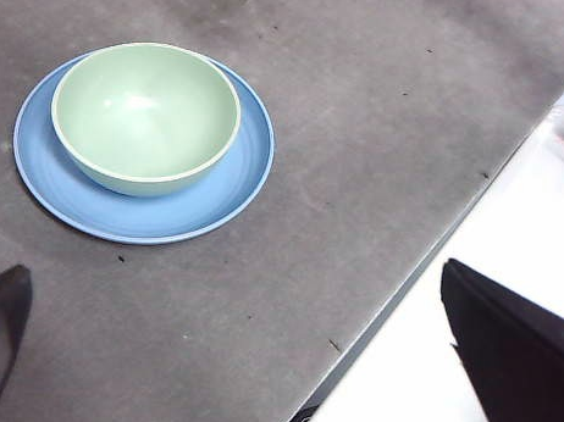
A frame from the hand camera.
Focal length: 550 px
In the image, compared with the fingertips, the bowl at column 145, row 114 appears higher.
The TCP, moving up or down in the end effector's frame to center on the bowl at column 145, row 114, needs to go 6.9cm down.
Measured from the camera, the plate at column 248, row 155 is 45.7cm away.
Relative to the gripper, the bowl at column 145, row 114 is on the left.
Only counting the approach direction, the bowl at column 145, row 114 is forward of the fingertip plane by 34.4cm.
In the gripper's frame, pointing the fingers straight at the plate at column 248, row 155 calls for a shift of 0.7cm right and 9.7cm down.
